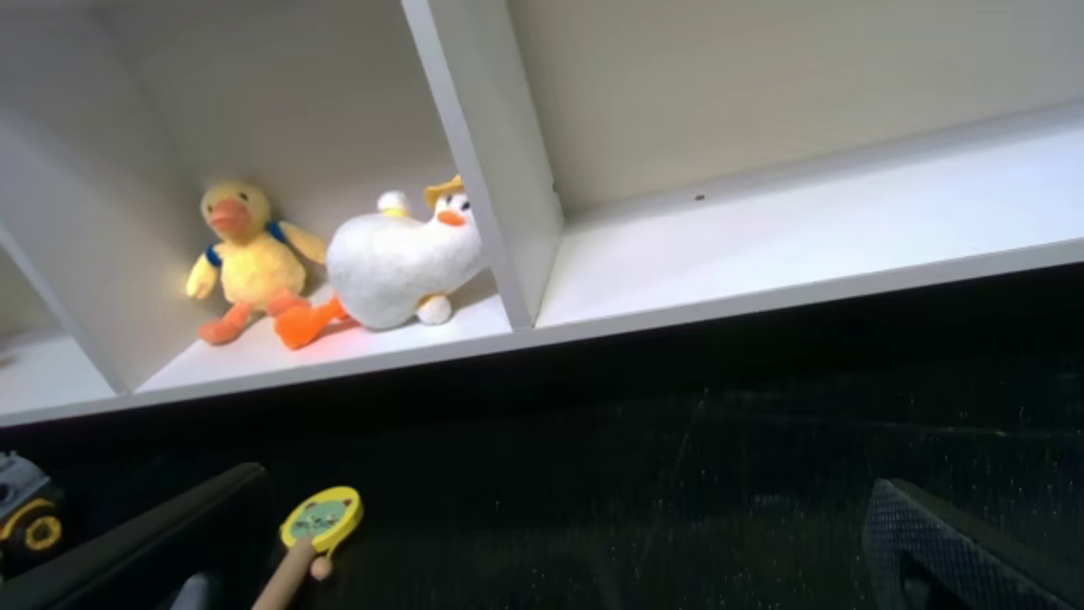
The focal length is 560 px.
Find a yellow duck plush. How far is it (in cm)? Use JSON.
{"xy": [254, 256], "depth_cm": 45.0}
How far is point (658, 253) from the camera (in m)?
0.364
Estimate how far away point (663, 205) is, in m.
0.437
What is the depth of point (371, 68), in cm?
41.8
